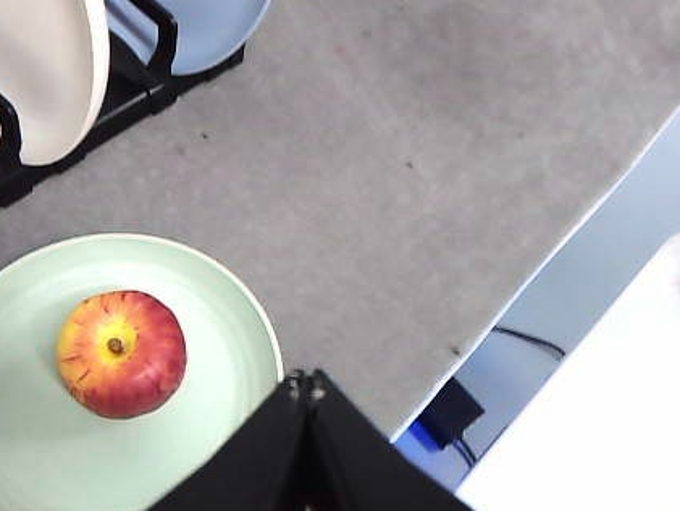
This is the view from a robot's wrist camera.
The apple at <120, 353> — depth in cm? around 39.3 cm
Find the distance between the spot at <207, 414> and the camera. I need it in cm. around 44.4 cm
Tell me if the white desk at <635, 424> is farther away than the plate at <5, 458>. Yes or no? yes
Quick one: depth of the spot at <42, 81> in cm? around 46.8 cm
